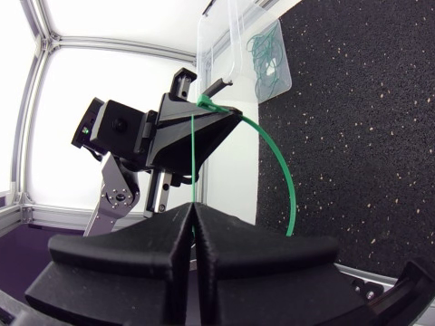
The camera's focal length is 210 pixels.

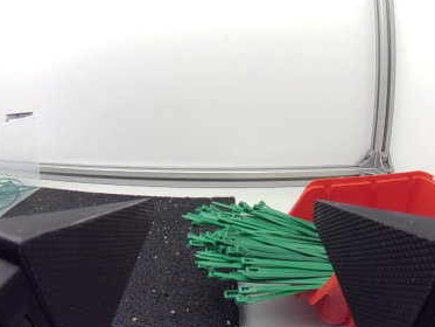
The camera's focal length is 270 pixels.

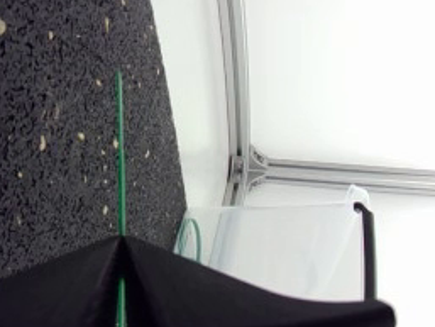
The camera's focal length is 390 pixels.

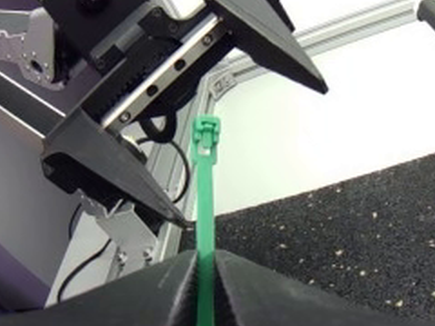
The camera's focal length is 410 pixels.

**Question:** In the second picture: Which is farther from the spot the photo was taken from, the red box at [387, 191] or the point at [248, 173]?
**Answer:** the point at [248, 173]

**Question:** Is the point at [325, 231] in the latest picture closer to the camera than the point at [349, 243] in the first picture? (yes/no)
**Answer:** no

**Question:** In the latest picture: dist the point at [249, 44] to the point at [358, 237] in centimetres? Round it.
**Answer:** roughly 26 cm

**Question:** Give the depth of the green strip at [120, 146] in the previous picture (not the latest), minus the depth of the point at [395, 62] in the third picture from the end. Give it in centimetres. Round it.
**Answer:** -30 cm

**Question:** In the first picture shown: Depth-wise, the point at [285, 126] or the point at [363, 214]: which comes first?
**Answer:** the point at [363, 214]

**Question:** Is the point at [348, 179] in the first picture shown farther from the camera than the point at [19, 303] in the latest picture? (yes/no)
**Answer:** no

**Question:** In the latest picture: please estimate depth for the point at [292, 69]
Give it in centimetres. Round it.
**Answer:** roughly 17 cm

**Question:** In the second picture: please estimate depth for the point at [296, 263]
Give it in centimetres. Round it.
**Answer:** roughly 23 cm

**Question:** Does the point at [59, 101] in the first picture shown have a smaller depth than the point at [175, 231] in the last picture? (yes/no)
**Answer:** no

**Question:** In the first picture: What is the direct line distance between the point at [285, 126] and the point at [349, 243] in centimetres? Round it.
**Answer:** roughly 29 cm

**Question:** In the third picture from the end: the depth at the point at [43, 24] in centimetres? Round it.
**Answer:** roughly 55 cm

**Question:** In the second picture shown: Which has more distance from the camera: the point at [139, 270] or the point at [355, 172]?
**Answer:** the point at [355, 172]

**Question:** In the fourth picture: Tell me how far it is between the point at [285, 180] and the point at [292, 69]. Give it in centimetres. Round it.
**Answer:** roughly 35 cm

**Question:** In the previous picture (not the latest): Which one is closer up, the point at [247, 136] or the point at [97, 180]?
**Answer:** the point at [97, 180]

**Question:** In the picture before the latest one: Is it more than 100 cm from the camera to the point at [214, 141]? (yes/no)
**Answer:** no

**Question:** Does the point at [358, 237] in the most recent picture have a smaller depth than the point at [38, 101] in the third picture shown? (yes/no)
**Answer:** no

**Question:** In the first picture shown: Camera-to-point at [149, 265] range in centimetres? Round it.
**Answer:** roughly 4 cm

